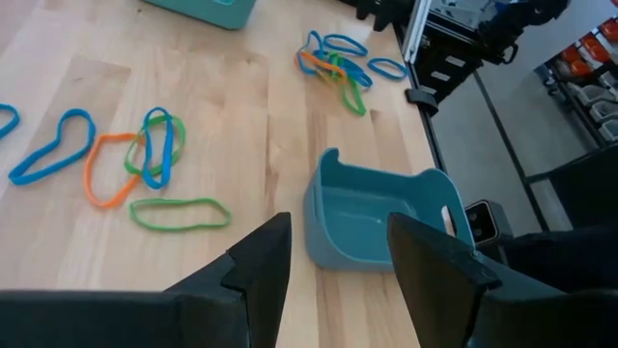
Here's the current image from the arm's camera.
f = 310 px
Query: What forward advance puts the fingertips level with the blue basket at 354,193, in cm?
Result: 21.1 centimetres
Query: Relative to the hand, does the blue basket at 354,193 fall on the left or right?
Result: right
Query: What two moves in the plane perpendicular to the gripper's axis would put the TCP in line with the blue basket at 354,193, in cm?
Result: 3.5 centimetres to the right / 7.5 centimetres down
